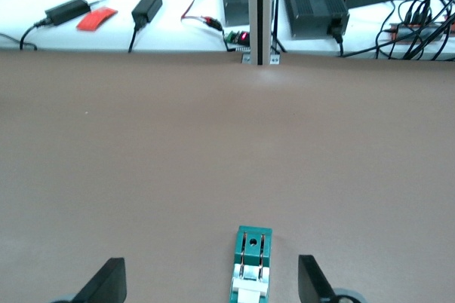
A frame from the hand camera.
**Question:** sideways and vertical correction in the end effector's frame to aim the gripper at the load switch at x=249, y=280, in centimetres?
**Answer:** You'd move 3.0 centimetres right and 9.5 centimetres down.

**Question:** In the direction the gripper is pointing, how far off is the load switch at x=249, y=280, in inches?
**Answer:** 6.1 inches from the fingertips.

